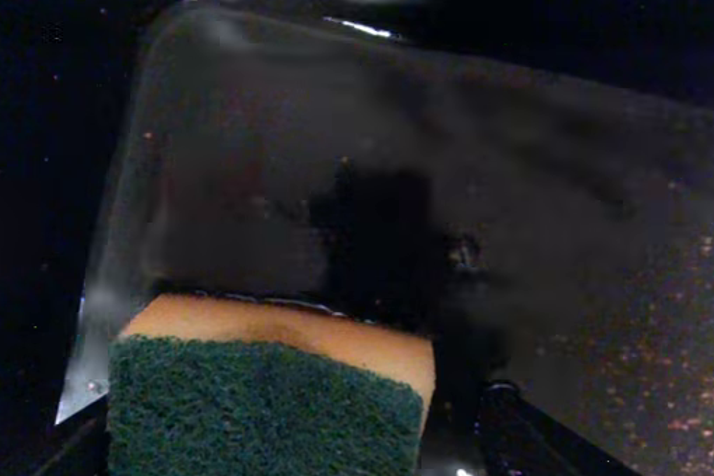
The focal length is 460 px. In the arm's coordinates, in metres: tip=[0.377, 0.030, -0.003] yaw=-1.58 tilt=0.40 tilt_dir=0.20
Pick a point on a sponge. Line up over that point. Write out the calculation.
Sponge: pixel (269, 420)
Going straight down, the gripper lands at: (308, 412)
Error right in the image ≈ -0.005 m
Error up in the image ≈ 0.006 m
Image right, in the arm's axes = (cos(yaw), sin(yaw)) = (cos(-1.58), sin(-1.58)) = (-0.009, -1.000)
Image up, in the arm's axes = (-sin(yaw), cos(yaw)) = (1.000, -0.009)
Move = error right * image right + error up * image up = -0.005 * (-0.009, -1.000) + 0.006 * (1.000, -0.009) = (0.006, 0.005) m
Target = tip + move = (0.377, 0.030) + (0.006, 0.005) = (0.383, 0.035) m
Length of the move = sqrt(0.006^2 + 0.005^2) = 0.008 m
Lined up before moving (within 0.02 m)? 0.008 < 0.02, so yes
